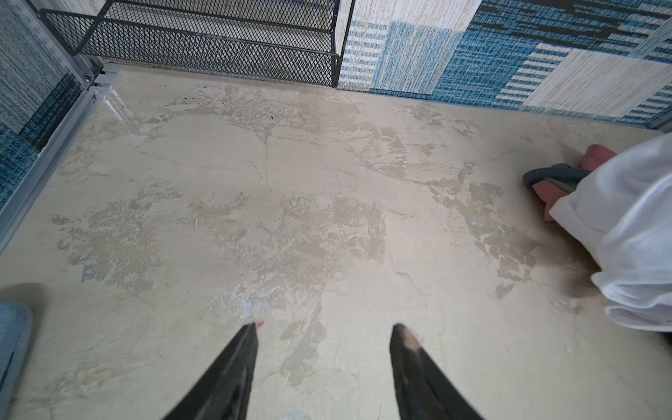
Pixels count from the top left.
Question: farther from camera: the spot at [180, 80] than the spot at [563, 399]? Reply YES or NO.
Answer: YES

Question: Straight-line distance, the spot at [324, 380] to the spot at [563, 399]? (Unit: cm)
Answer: 26.2

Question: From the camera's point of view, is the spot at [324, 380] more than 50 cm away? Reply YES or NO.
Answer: NO

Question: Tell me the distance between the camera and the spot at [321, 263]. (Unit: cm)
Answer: 28.6

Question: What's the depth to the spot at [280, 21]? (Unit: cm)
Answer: 36.2

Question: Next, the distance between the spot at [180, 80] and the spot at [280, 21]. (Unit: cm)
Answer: 19.3

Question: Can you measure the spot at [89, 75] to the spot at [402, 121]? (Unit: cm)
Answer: 54.7

